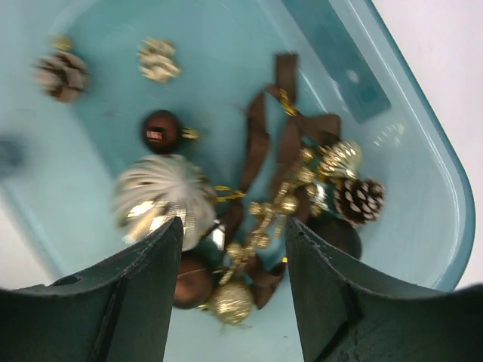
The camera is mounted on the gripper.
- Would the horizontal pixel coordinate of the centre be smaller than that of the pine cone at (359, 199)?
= yes
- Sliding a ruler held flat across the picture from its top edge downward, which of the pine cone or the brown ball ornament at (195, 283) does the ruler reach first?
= the pine cone
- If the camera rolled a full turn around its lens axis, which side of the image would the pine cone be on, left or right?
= right
